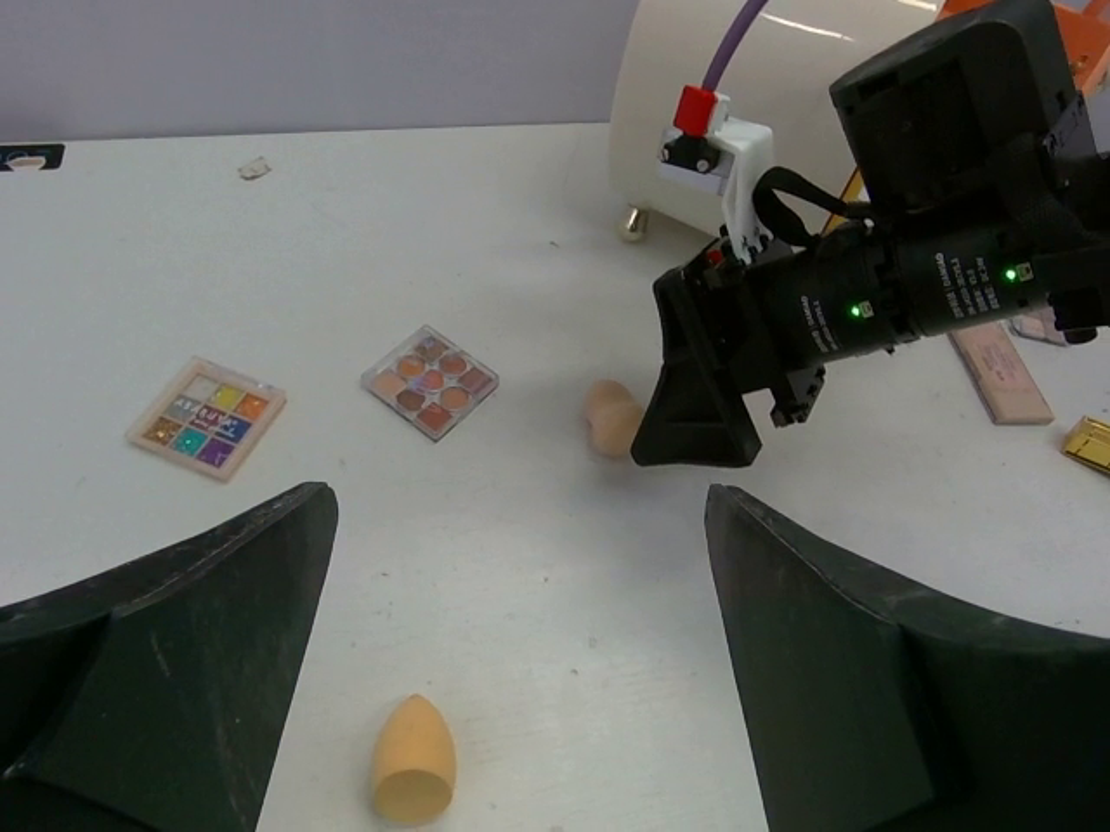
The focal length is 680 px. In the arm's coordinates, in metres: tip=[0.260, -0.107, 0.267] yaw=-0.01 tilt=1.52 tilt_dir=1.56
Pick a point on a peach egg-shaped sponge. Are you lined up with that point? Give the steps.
Peach egg-shaped sponge: pixel (413, 753)
Where the gripper would land if it went straight down: (468, 741)
Error right in the image ≈ -0.026 m
Error up in the image ≈ -0.013 m
Image right, in the arm's axes = (cos(yaw), sin(yaw)) = (cos(-0.01), sin(-0.01)) = (1.000, -0.010)
Image up, in the arm's axes = (-sin(yaw), cos(yaw)) = (0.010, 1.000)
Move = error right × image right + error up × image up = -0.026 × (1.000, -0.010) + (-0.013) × (0.010, 1.000) = (-0.026, -0.013) m
Target = tip + move = (0.260, -0.107) + (-0.026, -0.013) = (0.234, -0.120) m
Distance to move = √((-0.026)² + (-0.013)²) = 0.029 m
Lined up (within 0.02 m)? 0.029 ≥ 0.02, so no
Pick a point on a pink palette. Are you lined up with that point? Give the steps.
Pink palette: pixel (434, 382)
Where the gripper would land if it went straight down: (468, 741)
Error right in the image ≈ -0.041 m
Error up in the image ≈ 0.228 m
Image right, in the arm's axes = (cos(yaw), sin(yaw)) = (cos(-0.01), sin(-0.01)) = (1.000, -0.010)
Image up, in the arm's axes = (-sin(yaw), cos(yaw)) = (0.010, 1.000)
Move = error right × image right + error up × image up = -0.041 × (1.000, -0.010) + 0.228 × (0.010, 1.000) = (-0.039, 0.228) m
Target = tip + move = (0.260, -0.107) + (-0.039, 0.228) = (0.221, 0.121) m
Distance to move = √((-0.039)² + 0.228²) = 0.231 m
Lined up (within 0.02 m)? 0.231 ≥ 0.02, so no
